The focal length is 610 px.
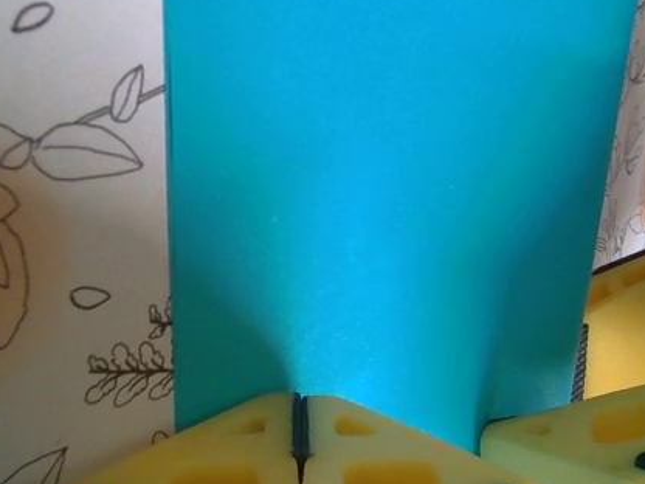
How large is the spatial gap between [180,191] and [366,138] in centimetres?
2.9

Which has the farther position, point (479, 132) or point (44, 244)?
point (479, 132)

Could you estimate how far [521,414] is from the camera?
13.0cm

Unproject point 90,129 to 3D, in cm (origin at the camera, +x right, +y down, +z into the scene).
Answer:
(-2.4, -1.2, 6.1)

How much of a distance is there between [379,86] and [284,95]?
0.016 metres

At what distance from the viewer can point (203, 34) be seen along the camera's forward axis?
6.7 centimetres

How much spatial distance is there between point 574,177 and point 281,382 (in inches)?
2.69

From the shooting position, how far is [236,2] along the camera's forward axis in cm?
6.9

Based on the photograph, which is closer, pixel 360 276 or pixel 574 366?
pixel 360 276

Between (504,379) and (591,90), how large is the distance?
58 millimetres

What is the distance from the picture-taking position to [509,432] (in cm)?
11.9

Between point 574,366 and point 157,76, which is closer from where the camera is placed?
point 157,76

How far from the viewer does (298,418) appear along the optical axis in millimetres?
83

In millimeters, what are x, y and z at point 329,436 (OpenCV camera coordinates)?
(1, 25, 78)

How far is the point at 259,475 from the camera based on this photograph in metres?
0.070

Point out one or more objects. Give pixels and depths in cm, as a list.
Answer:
- paper (407,141): 9.1 cm

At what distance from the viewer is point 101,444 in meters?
0.073

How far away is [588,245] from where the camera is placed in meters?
0.127
